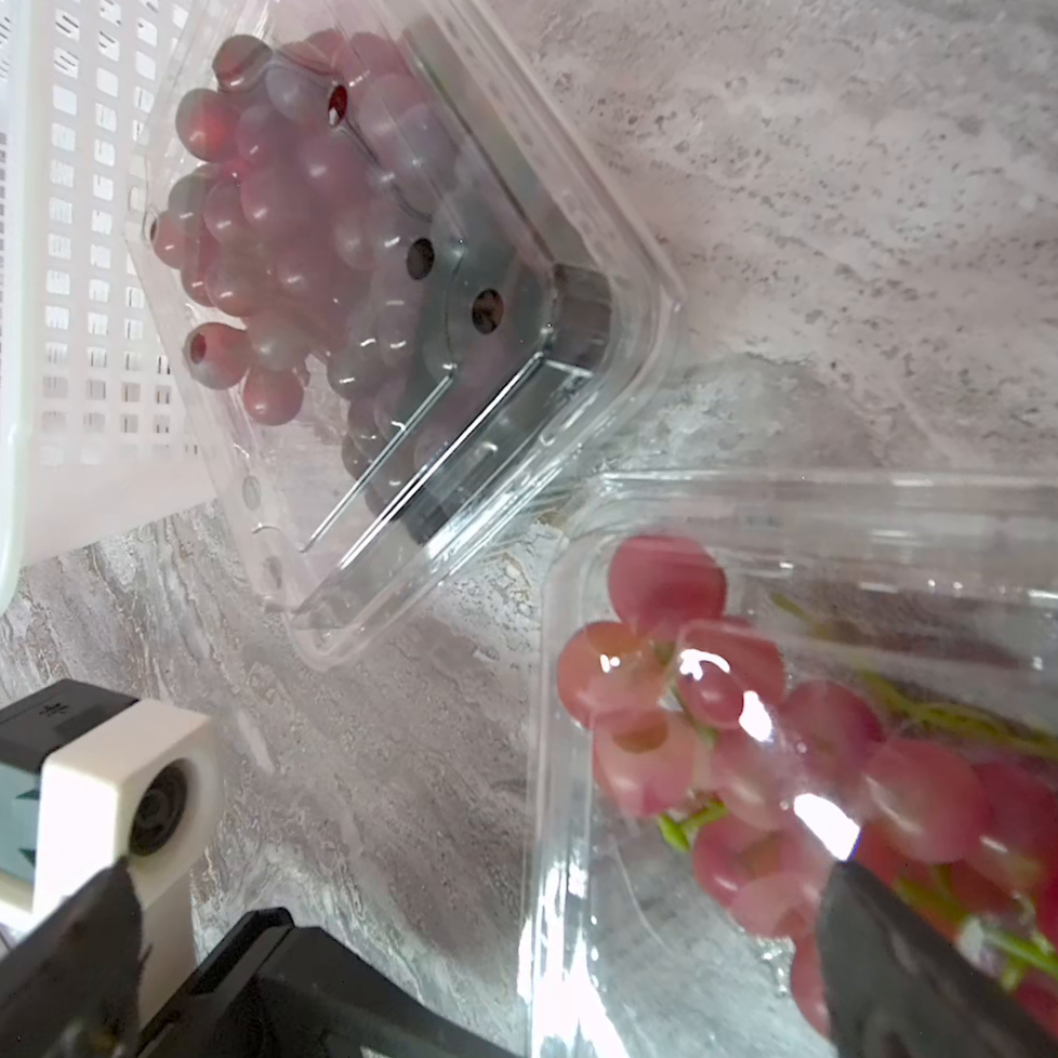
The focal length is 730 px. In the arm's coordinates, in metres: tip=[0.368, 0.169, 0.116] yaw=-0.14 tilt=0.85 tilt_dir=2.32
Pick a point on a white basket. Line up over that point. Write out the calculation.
White basket: at (8, 444)
Going straight down, the gripper lands at: (765, 731)
Gap right in the image ≈ -0.184 m
Gap up in the image ≈ 0.066 m
Image right, in the arm's axes = (cos(yaw), sin(yaw)) = (cos(-0.14), sin(-0.14)) = (0.990, -0.140)
Image up, in the arm's axes = (-sin(yaw), cos(yaw)) = (0.140, 0.990)
Move = gap right × image right + gap up × image up = -0.184 × (0.990, -0.140) + 0.066 × (0.140, 0.990) = (-0.173, 0.091) m
Goal = tip + move = (0.368, 0.169) + (-0.173, 0.091) = (0.195, 0.260) m
Distance to move = √((-0.173)² + 0.091²) = 0.195 m
Already lined up (within 0.02 m)? 0.195 ≥ 0.02, so no
